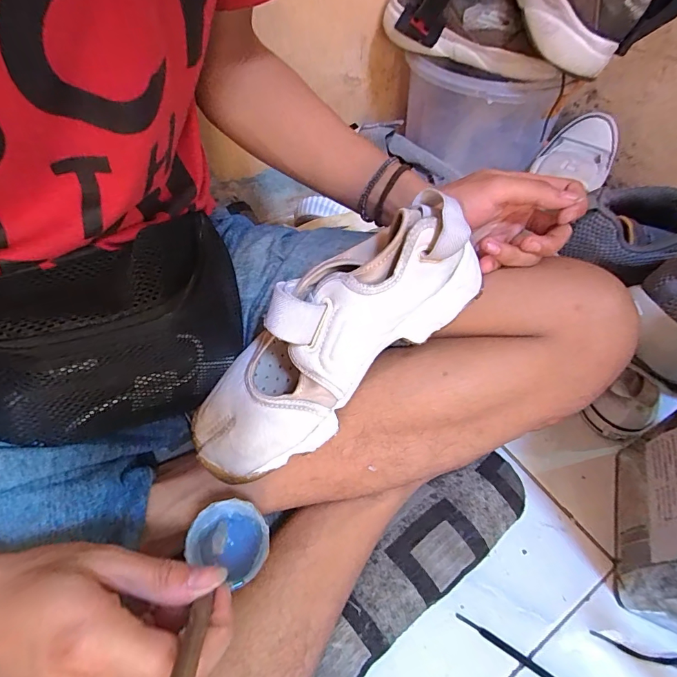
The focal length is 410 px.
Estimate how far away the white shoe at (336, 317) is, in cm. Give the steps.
Opposite edges: (201, 460), (461, 209)
True size parallel to the image plane ≈ 26.2 cm
Apparent size = √((461 - 201)² + (460 - 209)²) = 361 px
Distance from the camera = focal length · true size / apparent size = 410 · 26.2 / 361 = 29.8 cm
